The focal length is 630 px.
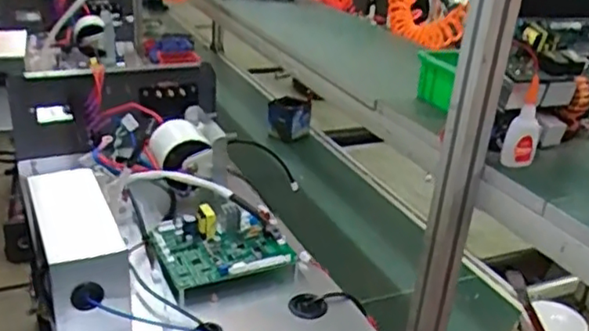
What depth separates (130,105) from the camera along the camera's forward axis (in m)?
0.896

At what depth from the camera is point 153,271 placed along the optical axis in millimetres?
729

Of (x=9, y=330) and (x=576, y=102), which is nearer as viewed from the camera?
(x=576, y=102)

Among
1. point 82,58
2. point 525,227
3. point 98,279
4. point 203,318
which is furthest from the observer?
point 82,58

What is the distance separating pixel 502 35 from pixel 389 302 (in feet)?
2.004

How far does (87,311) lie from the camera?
0.595 m

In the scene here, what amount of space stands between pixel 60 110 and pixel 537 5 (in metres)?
1.390

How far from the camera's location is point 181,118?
91.1 centimetres

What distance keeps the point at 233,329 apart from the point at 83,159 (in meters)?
0.328

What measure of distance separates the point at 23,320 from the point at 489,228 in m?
0.957

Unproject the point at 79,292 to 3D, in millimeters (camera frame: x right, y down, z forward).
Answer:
(-201, 118, 586)

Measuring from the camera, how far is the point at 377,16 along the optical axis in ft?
7.961

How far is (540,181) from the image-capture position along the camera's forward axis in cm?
88.6

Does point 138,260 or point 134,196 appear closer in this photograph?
point 138,260

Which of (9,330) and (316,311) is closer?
(316,311)

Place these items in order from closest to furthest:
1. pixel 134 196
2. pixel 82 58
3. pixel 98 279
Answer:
pixel 98 279, pixel 134 196, pixel 82 58

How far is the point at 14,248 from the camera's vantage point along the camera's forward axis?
4.008 ft

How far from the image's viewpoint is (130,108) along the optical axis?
0.898 metres

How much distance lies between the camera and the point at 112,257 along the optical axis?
22.91 inches

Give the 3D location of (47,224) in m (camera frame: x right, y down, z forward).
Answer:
(-0.317, 0.075, 0.804)

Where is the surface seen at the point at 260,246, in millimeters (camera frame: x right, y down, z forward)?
(-42, 100, 770)

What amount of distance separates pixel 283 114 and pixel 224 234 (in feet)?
3.828

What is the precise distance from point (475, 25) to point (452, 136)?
0.461 feet
